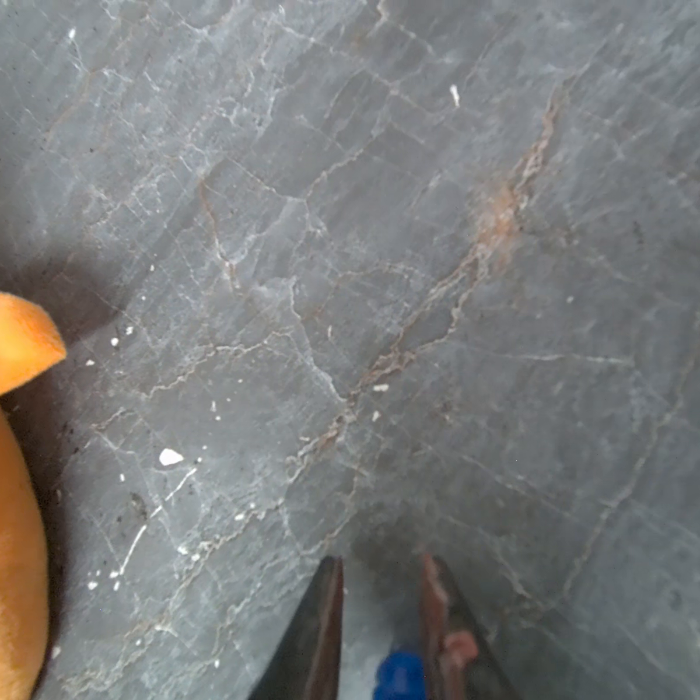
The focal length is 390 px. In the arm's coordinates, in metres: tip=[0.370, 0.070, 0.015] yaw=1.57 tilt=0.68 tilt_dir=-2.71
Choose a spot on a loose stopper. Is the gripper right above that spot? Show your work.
Loose stopper: pixel (398, 675)
Going straight down, the gripper lands at: (395, 565)
Gap right in the picture ≈ 0.002 m
Gap up in the picture ≈ -0.021 m
Picture right, in the arm's axes = (cos(yaw), sin(yaw)) = (cos(1.57), sin(1.57)) = (0.001, 1.000)
Picture up, in the arm's axes = (-sin(yaw), cos(yaw)) = (-1.000, 0.001)
Move = gap right × picture right + gap up × picture up = 0.002 × (0.001, 1.000) + (-0.021) × (-1.000, 0.001) = (0.021, 0.002) m
Goal = tip + move = (0.370, 0.070) + (0.021, 0.002) = (0.391, 0.072) m
Distance to move = √(0.021² + 0.002²) = 0.021 m
Lined up (within 0.02 m)? 0.021 ≥ 0.02, so no
